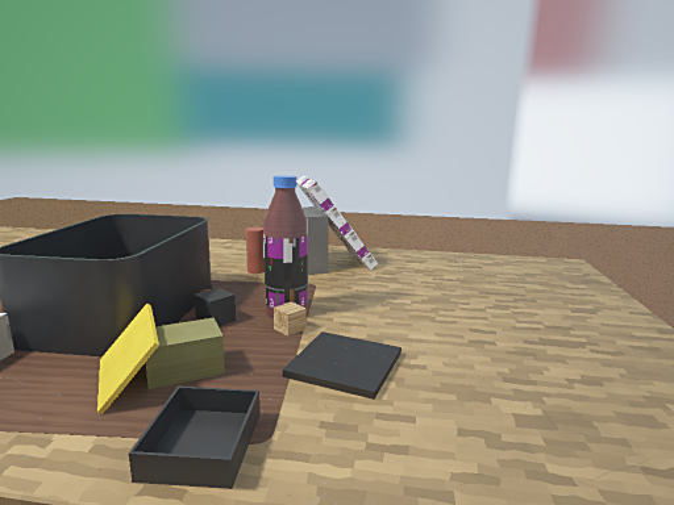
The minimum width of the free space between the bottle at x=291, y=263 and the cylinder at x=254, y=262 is 0.148m.
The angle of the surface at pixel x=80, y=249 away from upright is 0°.
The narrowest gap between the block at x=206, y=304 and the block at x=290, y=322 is 0.057m.
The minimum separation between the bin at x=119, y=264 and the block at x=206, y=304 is 0.021m.
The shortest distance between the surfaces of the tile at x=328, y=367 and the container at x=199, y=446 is 0.063m.
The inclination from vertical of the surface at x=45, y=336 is 0°.
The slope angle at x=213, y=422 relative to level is 0°.
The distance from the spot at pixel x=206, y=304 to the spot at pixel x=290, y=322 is 0.110m.
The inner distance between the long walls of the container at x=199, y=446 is 0.068m.
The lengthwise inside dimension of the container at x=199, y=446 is 0.082m.
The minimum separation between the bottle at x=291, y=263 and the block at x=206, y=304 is 0.042m.
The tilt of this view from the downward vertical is 75°.
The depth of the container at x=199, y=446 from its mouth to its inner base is 0.022m.
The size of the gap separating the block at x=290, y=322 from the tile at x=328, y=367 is 0.031m.
